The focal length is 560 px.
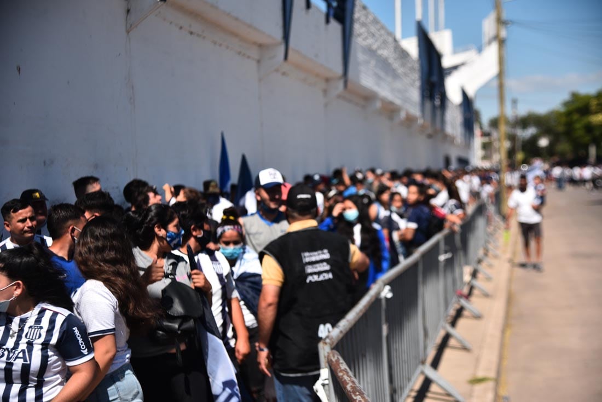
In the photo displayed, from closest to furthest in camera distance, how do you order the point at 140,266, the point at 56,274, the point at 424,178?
the point at 56,274 < the point at 140,266 < the point at 424,178

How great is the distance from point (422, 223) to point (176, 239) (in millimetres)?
4645

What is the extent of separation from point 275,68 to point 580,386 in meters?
6.72

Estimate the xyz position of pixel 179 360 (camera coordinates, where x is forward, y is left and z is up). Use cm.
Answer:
(311, 67, -88)

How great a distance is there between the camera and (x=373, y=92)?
16094 millimetres

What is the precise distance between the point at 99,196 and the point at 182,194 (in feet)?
4.73

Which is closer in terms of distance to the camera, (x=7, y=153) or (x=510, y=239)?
(x=7, y=153)

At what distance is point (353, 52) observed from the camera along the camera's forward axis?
13.8 m

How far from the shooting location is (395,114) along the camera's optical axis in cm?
2031

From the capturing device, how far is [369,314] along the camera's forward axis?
3953 mm

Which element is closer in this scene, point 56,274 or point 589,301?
point 56,274

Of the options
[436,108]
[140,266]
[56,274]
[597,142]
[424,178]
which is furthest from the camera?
[597,142]

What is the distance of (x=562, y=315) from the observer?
8.85m

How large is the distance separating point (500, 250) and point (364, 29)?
24.6 feet

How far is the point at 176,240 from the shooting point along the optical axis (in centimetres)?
352

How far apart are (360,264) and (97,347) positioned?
2202 millimetres

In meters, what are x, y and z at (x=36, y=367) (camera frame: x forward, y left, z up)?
(2.47, 1.16, -0.73)

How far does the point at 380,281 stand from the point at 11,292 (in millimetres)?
2594

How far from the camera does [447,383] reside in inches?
223

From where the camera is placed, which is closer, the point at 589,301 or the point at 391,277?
the point at 391,277

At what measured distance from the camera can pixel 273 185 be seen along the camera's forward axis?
4977mm

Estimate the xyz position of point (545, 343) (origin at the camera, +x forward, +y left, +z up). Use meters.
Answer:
(7.58, -3.29, -1.91)

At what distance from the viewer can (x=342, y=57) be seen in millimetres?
13172
